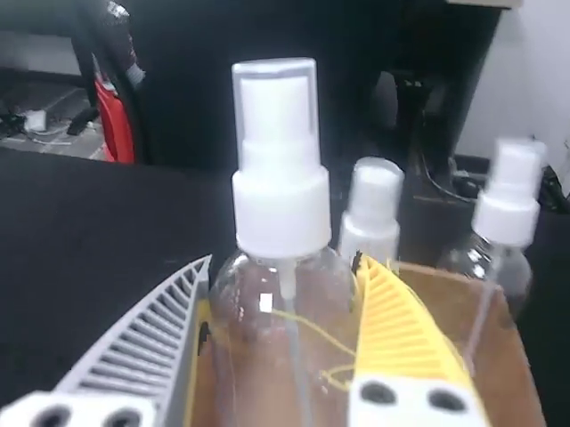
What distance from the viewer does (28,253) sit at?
0.330 metres

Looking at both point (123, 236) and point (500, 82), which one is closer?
point (123, 236)

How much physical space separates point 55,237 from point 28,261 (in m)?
0.030

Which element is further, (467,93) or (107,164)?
(467,93)

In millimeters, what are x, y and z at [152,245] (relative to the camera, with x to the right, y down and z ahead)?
(-102, 32, 341)

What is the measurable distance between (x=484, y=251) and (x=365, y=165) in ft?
0.241

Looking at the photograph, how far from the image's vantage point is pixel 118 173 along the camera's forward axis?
421mm

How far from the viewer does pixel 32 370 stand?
0.825ft

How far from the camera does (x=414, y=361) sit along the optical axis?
0.277ft

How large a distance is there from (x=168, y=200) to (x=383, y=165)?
268 mm

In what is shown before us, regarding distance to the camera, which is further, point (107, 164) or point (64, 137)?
point (64, 137)

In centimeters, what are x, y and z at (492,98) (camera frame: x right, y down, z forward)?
(80.7, -40.4, 150.2)

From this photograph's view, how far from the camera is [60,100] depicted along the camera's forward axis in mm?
1943

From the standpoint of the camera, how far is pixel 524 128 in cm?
145.3

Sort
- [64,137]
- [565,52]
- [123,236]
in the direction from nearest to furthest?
[123,236]
[565,52]
[64,137]

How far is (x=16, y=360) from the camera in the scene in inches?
10.08

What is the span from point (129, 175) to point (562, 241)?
41.3 centimetres

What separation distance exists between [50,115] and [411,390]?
2107mm

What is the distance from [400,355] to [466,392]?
1.5cm

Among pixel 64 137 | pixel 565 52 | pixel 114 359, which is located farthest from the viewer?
pixel 64 137

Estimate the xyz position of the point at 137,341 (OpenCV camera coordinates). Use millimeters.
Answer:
(-30, 30, 90)

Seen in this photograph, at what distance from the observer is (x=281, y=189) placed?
0.318ft

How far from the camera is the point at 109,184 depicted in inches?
15.98
